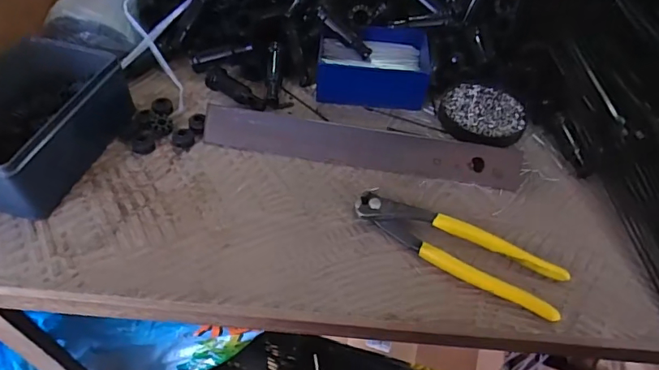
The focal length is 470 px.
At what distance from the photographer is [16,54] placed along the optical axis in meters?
0.43

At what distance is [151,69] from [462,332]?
0.40m

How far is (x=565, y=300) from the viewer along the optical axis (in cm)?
35.2

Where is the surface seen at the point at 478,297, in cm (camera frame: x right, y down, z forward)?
(11.1, 8.4, 35.1)

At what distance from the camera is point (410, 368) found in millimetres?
1041

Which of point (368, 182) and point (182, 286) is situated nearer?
point (182, 286)

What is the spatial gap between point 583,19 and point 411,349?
667mm

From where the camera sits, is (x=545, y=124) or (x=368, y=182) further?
(x=545, y=124)

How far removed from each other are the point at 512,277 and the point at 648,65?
26.1 centimetres

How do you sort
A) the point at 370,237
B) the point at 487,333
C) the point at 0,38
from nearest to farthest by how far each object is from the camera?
the point at 487,333, the point at 370,237, the point at 0,38

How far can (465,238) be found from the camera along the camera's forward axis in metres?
0.37

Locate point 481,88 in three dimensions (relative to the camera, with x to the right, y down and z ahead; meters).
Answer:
(0.159, -0.102, 0.493)

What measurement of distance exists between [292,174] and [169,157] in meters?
0.11

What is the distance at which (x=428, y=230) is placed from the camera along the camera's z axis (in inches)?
14.90

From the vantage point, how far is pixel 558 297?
354 millimetres

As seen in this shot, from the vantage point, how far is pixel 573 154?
17.37 inches

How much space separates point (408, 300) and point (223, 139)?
22.1cm

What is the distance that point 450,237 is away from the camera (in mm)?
378

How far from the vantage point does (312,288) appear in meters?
0.35

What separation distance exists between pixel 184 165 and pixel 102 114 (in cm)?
8.4

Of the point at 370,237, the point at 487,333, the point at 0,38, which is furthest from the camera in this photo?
the point at 0,38

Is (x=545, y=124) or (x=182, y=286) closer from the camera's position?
(x=182, y=286)

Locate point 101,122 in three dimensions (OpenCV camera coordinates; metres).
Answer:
(-0.203, -0.055, 0.419)
